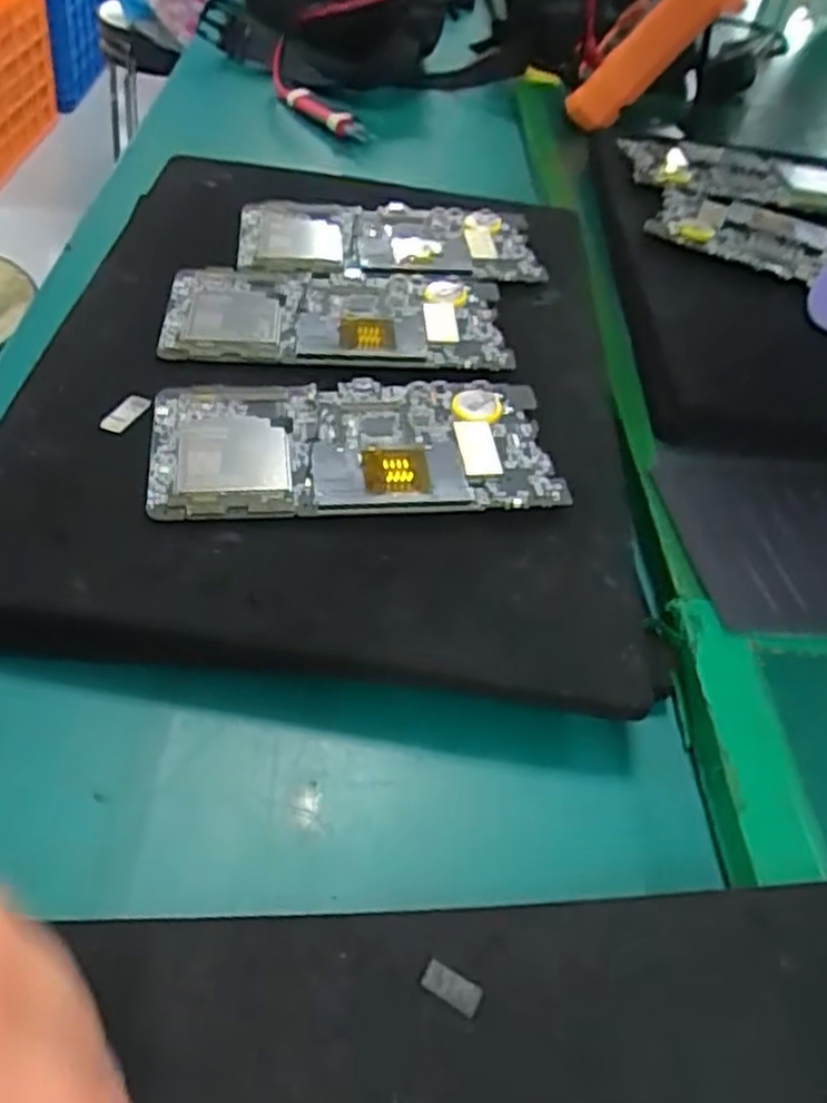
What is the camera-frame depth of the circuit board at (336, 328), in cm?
37.9
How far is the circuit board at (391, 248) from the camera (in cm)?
43.6
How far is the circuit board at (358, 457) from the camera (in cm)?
32.5
